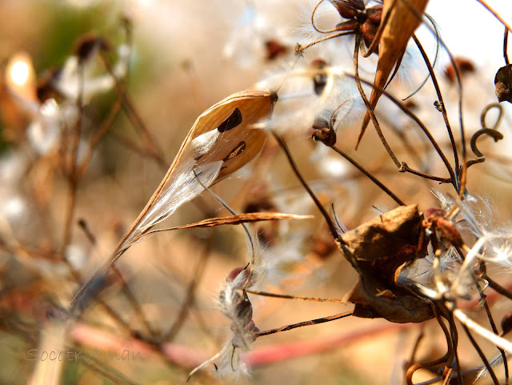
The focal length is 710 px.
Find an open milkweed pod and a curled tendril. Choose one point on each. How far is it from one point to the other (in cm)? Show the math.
Open milkweed pod: pixel (203, 160), depth ~ 14.6 cm
Curled tendril: pixel (486, 132), depth ~ 14.2 cm
Difference in the image plane ~ 5.7 cm
Depth difference = 14.6 - 14.2 = 0.4 cm
Total distance = sqrt(difference in the image plane**2 + depth difference**2) = sqrt(5.7**2 + 0.4**2) = 5.7 cm
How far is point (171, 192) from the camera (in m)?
0.146
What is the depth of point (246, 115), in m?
0.144
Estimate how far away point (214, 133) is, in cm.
14.4
